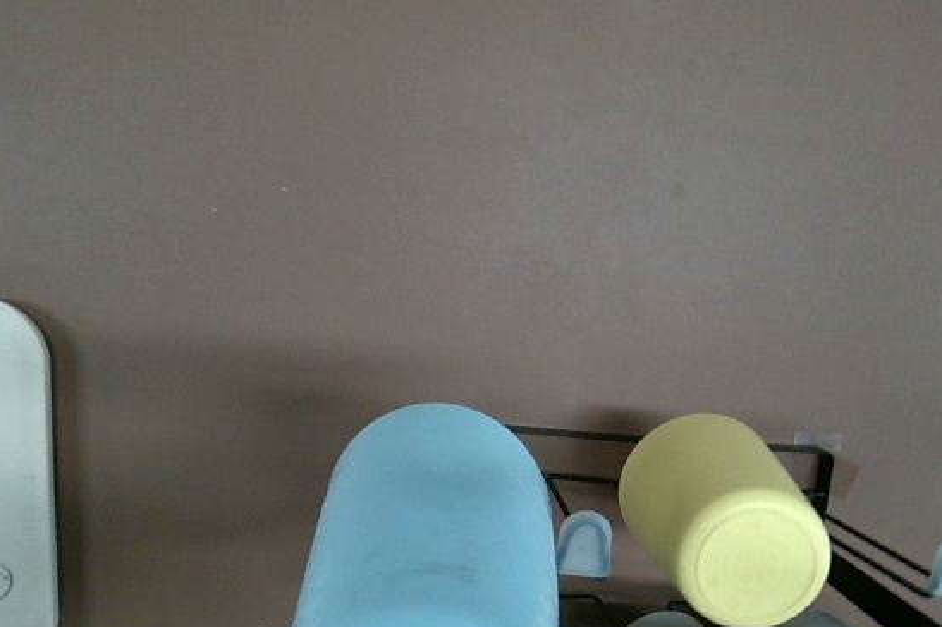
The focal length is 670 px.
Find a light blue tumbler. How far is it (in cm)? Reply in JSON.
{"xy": [427, 622], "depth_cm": 12.8}
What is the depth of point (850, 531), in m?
0.421
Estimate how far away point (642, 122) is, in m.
0.366
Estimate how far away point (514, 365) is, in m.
0.388
